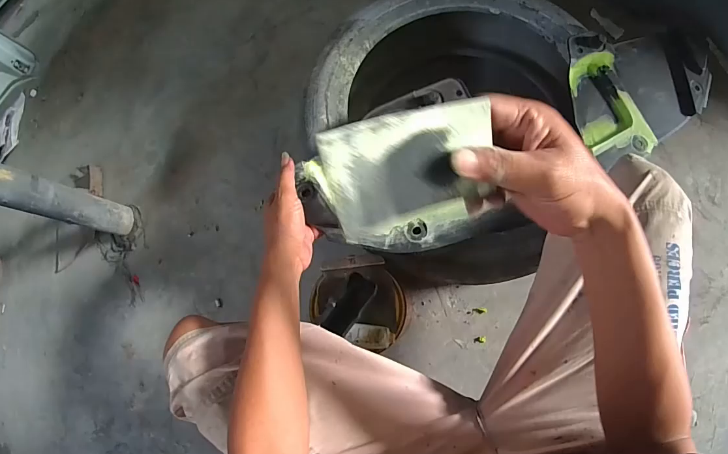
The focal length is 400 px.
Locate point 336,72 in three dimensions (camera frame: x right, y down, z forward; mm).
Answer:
(-49, -262, 643)

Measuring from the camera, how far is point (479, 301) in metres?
0.724

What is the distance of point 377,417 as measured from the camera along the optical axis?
43.5 centimetres

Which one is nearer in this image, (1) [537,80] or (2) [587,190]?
(2) [587,190]

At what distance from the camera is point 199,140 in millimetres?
906

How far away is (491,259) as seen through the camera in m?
0.547

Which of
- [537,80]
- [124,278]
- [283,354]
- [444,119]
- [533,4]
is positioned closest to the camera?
[444,119]

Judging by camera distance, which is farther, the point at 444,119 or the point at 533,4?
the point at 533,4

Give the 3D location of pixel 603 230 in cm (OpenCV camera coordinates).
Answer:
(18.0, -0.2, 26.6)

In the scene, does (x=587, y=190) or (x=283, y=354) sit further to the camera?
(x=283, y=354)

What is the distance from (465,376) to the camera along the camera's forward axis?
70.0 cm

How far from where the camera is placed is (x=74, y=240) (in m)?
0.939

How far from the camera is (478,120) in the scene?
25.3 cm

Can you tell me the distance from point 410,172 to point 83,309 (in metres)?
1.052

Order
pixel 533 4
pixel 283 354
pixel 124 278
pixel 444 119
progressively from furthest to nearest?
1. pixel 124 278
2. pixel 533 4
3. pixel 283 354
4. pixel 444 119

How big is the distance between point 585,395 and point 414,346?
0.398 metres

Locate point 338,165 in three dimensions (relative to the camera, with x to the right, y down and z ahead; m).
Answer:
(-0.015, -0.037, 0.237)

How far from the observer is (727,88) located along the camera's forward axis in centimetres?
69.3

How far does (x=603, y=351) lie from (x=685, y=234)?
8.94 inches

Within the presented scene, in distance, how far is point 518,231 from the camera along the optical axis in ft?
1.731

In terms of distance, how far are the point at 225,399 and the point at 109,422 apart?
2.329 feet

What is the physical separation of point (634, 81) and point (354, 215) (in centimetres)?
58.9

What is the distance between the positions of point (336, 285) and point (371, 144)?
1.255 feet
